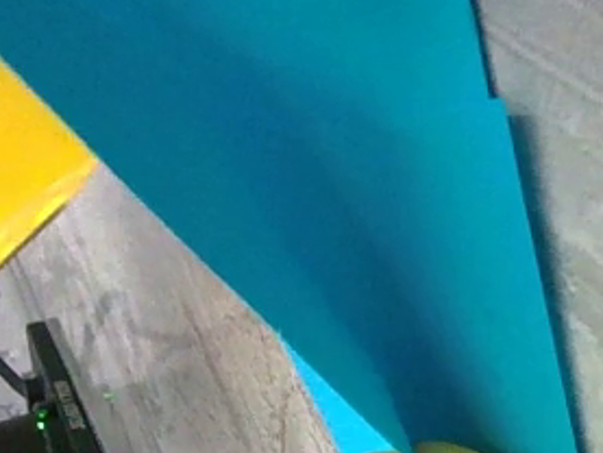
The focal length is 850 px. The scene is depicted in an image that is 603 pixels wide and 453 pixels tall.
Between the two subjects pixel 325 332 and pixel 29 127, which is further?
pixel 29 127

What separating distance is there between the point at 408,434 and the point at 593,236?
0.031 meters

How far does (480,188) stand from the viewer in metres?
0.079

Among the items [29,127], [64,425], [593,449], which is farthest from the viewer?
[64,425]

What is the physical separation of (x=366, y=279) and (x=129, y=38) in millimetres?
32

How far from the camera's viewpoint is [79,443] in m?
0.409

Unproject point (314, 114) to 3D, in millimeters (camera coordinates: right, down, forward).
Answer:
(1, -11, 82)

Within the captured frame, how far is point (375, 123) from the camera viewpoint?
0.082m

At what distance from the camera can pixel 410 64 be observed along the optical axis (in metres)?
0.081

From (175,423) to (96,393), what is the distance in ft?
0.468

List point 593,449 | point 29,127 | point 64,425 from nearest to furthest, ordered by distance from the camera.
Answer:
point 593,449, point 29,127, point 64,425

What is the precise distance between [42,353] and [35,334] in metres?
0.025

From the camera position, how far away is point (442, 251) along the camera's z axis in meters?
0.081

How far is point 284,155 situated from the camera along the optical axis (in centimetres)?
8.3

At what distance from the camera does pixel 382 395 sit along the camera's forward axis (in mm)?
87

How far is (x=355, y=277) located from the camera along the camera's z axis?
85mm

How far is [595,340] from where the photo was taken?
2.91 inches

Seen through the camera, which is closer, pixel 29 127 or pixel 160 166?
pixel 160 166

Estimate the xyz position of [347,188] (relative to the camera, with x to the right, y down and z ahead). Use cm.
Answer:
(0.5, -0.4, 8.4)

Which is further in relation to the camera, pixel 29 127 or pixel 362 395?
pixel 29 127

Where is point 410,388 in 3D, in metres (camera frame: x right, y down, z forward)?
(0.011, 0.016, 0.087)

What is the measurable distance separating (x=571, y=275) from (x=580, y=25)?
0.023 metres
